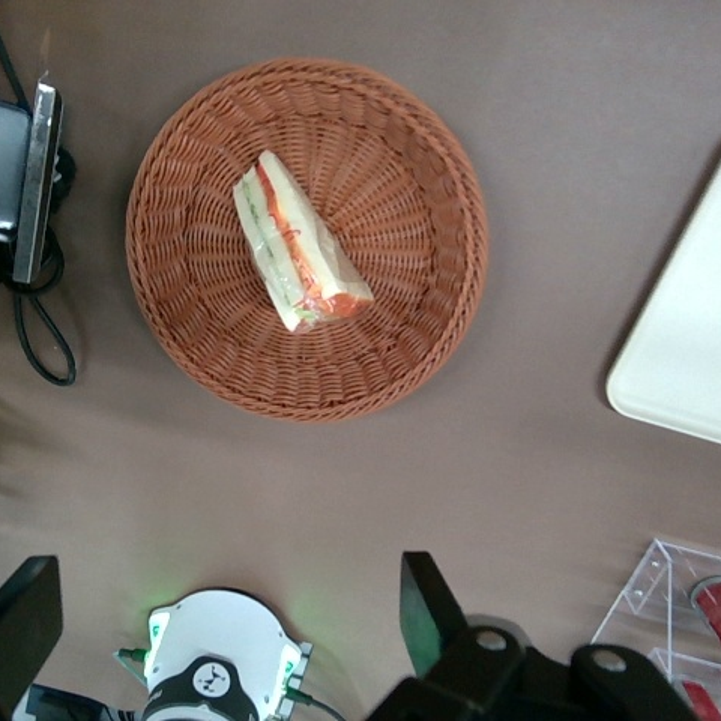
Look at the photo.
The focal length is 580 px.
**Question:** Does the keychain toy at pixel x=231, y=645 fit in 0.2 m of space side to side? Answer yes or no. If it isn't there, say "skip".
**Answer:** skip

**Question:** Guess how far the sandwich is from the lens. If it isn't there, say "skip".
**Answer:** 0.420 m

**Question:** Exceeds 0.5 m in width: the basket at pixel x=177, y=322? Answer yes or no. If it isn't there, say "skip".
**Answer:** no

